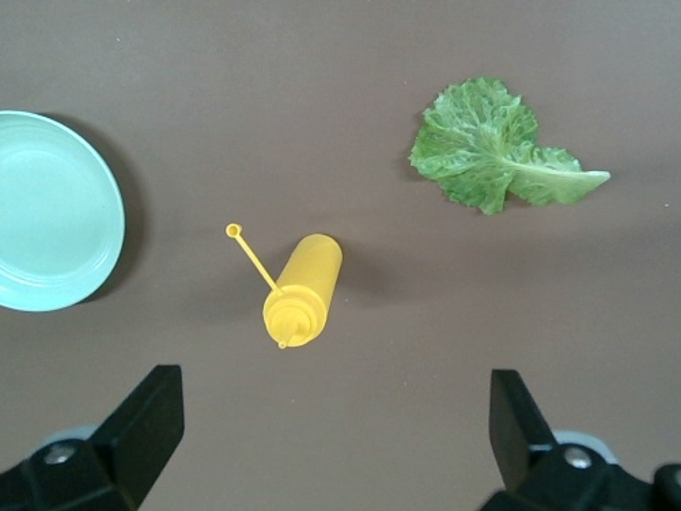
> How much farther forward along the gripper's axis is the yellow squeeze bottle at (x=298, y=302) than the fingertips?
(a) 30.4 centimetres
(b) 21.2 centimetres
b
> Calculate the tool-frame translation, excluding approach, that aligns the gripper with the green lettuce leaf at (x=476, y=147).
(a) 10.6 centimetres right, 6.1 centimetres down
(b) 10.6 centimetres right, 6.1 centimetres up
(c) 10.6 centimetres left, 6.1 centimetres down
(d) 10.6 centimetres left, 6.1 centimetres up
b
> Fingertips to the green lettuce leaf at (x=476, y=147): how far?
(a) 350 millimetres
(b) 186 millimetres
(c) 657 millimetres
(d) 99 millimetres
a
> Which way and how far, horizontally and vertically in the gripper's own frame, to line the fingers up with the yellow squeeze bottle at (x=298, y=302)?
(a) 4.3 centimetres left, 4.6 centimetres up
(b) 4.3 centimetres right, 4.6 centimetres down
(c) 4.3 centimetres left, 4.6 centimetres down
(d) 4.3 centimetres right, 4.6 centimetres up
c
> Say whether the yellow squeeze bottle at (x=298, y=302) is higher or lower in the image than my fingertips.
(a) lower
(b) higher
b
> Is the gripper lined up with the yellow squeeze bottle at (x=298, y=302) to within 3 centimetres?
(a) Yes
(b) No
b
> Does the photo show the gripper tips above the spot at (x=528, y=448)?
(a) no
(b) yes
b
